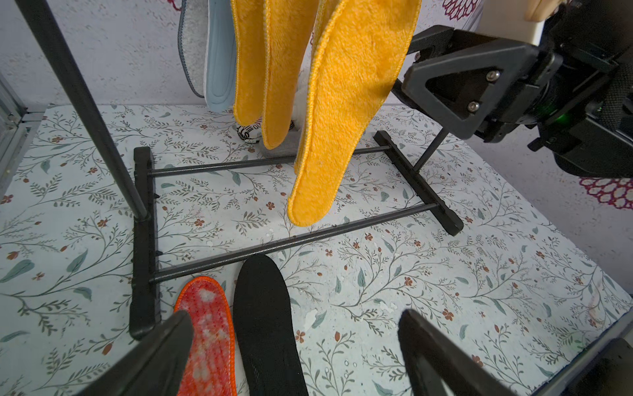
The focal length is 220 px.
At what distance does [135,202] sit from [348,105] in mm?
295

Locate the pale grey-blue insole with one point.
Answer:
(219, 62)

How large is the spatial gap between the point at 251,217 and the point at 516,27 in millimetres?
369

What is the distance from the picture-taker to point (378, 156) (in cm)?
58.5

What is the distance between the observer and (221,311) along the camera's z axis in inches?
11.31

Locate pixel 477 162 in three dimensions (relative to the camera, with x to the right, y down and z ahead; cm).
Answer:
(55.4, -9.8, 68.9)

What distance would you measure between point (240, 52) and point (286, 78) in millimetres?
57

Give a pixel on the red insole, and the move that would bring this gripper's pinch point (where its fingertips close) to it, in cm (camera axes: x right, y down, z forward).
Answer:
(205, 336), offset (-3.9, 0.3, -0.5)

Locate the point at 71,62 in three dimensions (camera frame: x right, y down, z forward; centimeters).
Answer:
(-18.7, -10.3, 17.9)

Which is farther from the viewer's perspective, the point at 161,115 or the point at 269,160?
the point at 161,115

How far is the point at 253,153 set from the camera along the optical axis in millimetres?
490

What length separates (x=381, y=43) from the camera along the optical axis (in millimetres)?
158

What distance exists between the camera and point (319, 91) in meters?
0.167

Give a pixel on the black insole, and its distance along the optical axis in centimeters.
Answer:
[267, 326], 28.8 centimeters

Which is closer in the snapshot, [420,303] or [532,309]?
[420,303]

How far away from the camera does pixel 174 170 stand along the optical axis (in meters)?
0.414

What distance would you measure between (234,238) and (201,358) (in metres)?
0.284

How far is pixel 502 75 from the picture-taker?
0.496 feet

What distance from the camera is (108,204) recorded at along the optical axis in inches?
14.02

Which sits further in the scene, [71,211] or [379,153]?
[379,153]
